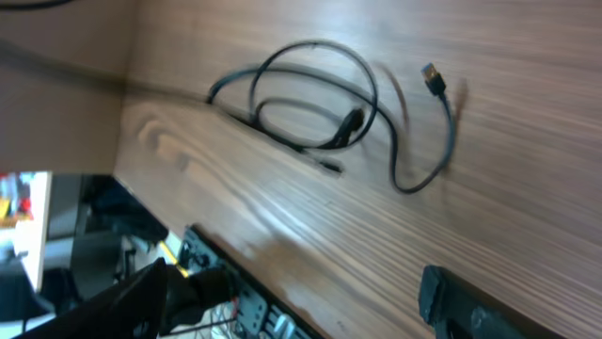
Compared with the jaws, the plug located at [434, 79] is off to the right.
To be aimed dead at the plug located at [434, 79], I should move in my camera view up.
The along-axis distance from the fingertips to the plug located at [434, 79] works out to 261 mm.
